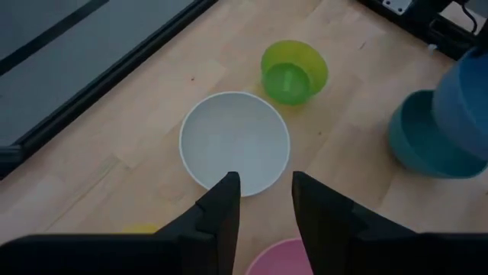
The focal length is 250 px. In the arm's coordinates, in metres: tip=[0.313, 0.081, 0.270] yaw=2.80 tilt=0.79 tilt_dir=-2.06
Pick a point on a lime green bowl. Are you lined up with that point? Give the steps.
Lime green bowl: pixel (293, 66)
Spot straight below the gripper: (226, 230)
Error right in the image: about 0.122 m
Error up in the image: about 0.299 m
Image right, in the arm's axes = (cos(yaw), sin(yaw)) = (cos(2.80), sin(2.80)) = (-0.942, 0.335)
Image up, in the arm's axes = (-sin(yaw), cos(yaw)) = (-0.335, -0.942)
Move = error right * image right + error up * image up = 0.122 * (-0.942, 0.335) + 0.299 * (-0.335, -0.942) = (-0.215, -0.241) m
New position = tip + move = (0.313, 0.081) + (-0.215, -0.241) = (0.098, -0.160) m
Distance to move = sqrt((-0.215)^2 + (-0.241)^2) = 0.323 m
Lined up (within 0.02 m)? 0.323 >= 0.02, so no
